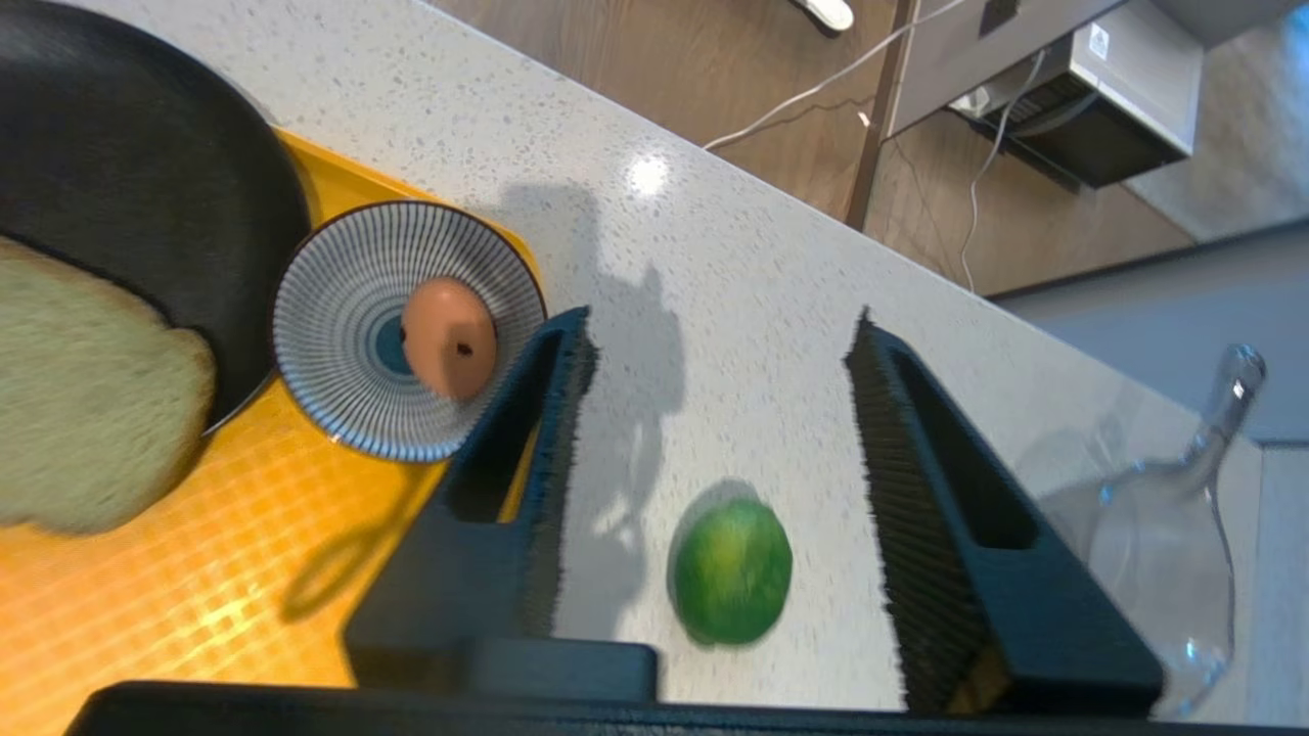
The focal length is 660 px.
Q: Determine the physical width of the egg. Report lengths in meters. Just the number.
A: 0.041
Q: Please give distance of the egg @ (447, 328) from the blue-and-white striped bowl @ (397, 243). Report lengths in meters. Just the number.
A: 0.043
